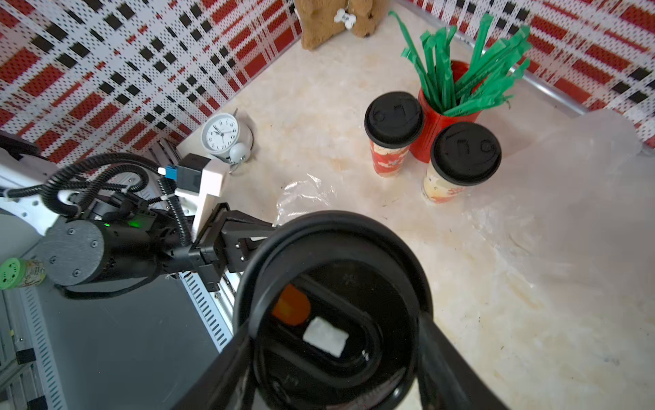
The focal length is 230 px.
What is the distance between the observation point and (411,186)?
1.622 feet

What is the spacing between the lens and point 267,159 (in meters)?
0.57

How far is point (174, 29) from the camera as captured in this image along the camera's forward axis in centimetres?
50.3

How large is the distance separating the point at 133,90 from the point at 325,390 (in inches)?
27.56

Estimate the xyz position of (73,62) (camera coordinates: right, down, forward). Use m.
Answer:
(-0.488, -0.247, 0.435)

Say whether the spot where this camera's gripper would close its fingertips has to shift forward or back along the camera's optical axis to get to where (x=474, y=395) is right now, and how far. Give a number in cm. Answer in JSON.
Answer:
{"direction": "back", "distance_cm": 3.6}

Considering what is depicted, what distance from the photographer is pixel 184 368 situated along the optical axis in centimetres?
47.4

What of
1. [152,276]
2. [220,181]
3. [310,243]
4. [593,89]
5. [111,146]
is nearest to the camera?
[310,243]

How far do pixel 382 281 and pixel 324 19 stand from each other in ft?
2.17

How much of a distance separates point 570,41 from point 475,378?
0.67m

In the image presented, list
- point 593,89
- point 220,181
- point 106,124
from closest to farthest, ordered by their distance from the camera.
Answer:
point 220,181 < point 593,89 < point 106,124

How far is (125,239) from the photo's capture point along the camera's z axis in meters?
0.24

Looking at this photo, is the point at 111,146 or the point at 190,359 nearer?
the point at 190,359

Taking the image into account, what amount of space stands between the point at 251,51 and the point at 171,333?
69.8 centimetres

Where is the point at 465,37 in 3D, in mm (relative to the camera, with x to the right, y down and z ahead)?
(350, -394, 589)

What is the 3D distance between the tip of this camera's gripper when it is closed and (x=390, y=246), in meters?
0.04

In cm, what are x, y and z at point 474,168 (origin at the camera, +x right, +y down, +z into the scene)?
(19.0, -4.0, 30.3)

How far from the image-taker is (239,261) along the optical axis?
30.2cm

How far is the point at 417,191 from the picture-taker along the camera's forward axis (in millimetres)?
490

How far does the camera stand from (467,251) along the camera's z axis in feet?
1.45

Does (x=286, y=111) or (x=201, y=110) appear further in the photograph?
(x=201, y=110)

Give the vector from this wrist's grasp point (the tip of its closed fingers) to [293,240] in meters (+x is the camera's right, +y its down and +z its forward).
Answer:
(-0.016, -0.035, 0.003)

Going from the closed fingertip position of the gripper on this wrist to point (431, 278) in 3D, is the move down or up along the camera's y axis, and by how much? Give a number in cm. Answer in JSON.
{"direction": "down", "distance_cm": 8.6}

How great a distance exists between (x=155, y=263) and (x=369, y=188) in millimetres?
392

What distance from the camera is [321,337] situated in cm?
9.4

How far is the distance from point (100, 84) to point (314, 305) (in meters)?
0.67

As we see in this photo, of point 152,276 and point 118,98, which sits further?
point 118,98
